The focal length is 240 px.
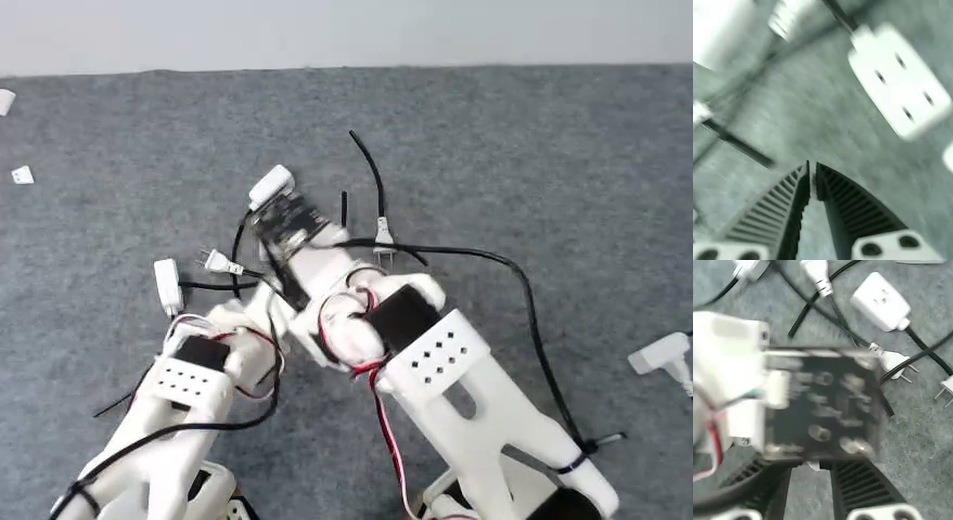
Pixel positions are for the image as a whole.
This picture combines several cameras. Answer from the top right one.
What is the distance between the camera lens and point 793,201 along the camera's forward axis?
0.319ft

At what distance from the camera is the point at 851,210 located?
93mm

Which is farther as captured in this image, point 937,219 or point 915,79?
point 937,219

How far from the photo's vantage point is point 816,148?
0.488ft

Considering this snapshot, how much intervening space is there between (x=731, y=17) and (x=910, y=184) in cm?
13.7

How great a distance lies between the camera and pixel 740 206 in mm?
161

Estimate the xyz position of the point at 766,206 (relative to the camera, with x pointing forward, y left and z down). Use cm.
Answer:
(9.5, 2.1, 2.9)

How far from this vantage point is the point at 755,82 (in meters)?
0.155

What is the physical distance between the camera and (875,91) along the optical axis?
4.69 inches

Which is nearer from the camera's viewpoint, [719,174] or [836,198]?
[836,198]

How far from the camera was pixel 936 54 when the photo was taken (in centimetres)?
13.1

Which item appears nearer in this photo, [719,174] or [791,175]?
[791,175]

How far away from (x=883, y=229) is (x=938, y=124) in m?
0.076

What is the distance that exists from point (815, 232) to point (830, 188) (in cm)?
5.6

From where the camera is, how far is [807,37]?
146mm

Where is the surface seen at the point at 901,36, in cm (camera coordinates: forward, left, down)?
(13.4, -4.3, -5.2)

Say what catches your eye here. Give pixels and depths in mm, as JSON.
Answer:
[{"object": "plug", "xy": [789, 18], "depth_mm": 136}, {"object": "white multi-slot outlet socket", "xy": [899, 81], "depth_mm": 116}]

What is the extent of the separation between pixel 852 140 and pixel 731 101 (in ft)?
0.264
